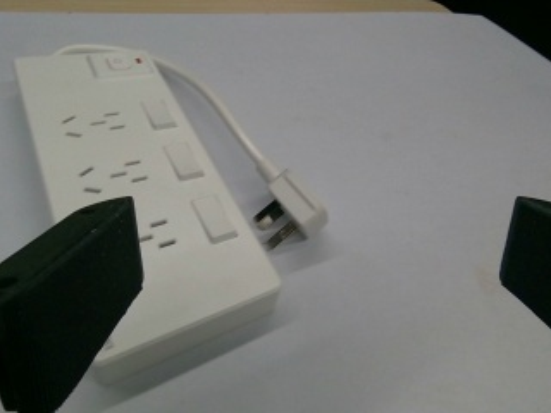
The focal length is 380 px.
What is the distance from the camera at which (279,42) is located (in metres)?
0.39

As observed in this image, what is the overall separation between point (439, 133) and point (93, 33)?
318mm

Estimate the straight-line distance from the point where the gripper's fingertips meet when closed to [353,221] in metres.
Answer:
0.14

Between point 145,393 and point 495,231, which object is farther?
point 495,231

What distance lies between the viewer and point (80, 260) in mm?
69

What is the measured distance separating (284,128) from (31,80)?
169 mm

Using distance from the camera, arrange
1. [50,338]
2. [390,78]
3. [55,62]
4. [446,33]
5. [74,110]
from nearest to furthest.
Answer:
[50,338]
[74,110]
[55,62]
[390,78]
[446,33]

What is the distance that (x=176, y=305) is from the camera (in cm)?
16.3

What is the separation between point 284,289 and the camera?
0.671 feet

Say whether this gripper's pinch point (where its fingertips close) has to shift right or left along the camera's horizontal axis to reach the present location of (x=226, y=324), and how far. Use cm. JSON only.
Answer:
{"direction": "left", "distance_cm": 3.9}

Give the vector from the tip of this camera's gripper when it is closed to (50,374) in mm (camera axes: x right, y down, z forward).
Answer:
(-53, 25, -48)

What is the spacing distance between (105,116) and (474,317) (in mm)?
252

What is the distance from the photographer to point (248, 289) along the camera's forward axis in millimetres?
173

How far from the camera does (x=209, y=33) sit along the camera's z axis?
0.37m

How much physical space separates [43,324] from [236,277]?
117 millimetres

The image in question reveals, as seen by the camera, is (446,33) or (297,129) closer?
(297,129)

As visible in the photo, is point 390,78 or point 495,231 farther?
point 390,78

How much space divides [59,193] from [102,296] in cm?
13.6

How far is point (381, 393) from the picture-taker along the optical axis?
0.18 meters

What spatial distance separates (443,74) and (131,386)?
1.391 feet

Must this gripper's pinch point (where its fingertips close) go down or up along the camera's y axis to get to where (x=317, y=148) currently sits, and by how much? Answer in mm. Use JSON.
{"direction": "up", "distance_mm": 46}

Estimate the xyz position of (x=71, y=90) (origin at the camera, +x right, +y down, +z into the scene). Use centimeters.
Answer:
(-12.7, -7.2, 23.9)

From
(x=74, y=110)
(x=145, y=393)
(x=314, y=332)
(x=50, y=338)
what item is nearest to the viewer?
(x=50, y=338)

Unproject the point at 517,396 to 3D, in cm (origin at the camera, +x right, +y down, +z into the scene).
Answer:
(12.8, 10.1, 18.9)

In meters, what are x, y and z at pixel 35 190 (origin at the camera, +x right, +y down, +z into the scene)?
(-0.134, -0.009, 0.216)

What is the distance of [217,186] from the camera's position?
210mm

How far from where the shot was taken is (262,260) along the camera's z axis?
0.604ft
